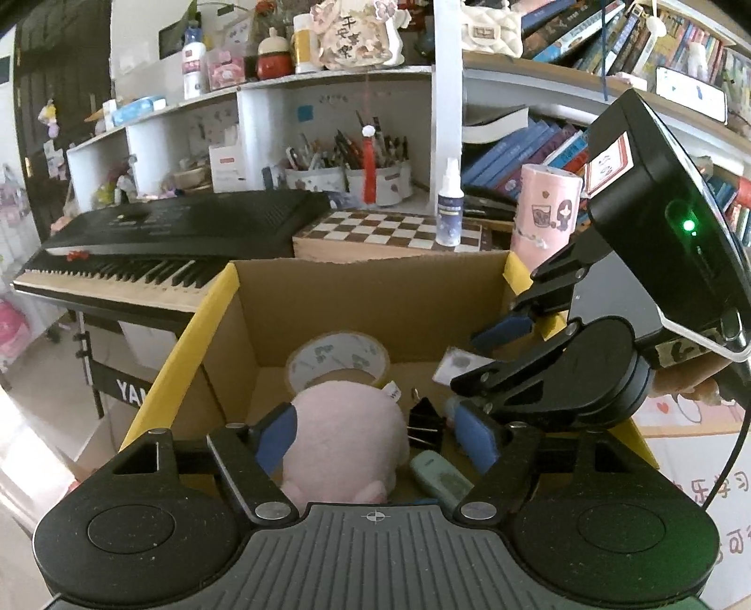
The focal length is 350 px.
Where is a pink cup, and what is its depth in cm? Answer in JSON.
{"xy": [544, 211], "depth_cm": 39.9}
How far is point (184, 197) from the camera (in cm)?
68.3
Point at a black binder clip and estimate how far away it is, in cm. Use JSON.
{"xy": [425, 422], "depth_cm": 23.7}
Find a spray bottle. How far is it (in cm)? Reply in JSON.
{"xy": [449, 206], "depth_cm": 41.9}
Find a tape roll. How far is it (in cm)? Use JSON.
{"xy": [338, 361], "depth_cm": 31.8}
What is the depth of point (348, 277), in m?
0.278
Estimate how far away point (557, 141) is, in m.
0.503
